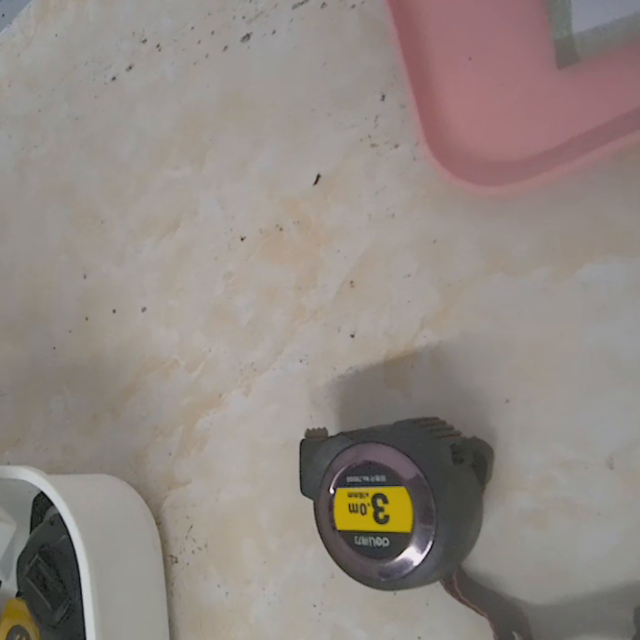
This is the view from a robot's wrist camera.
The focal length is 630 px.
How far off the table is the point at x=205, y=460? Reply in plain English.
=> Relative to the table, the height of the point at x=205, y=460 is 0 millimetres.
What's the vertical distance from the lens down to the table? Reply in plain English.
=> The camera is 255 millimetres above the table.
